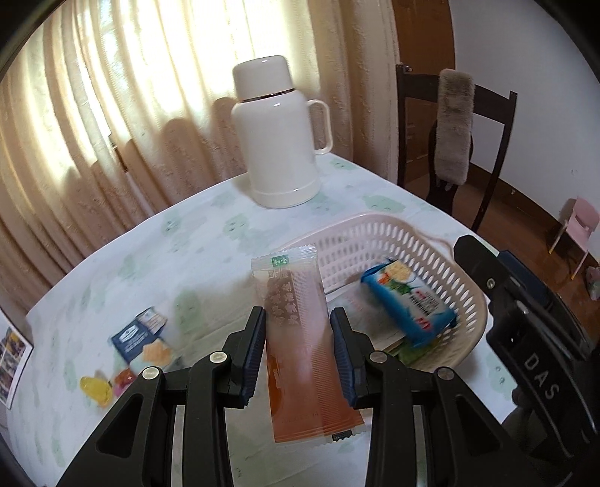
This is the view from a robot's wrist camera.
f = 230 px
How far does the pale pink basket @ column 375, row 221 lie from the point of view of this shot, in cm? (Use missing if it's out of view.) 22.4
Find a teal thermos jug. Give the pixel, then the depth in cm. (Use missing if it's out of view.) missing
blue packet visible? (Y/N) Y.
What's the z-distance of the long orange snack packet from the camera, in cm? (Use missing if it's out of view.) 8.9
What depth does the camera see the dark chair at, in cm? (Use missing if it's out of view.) 49.3
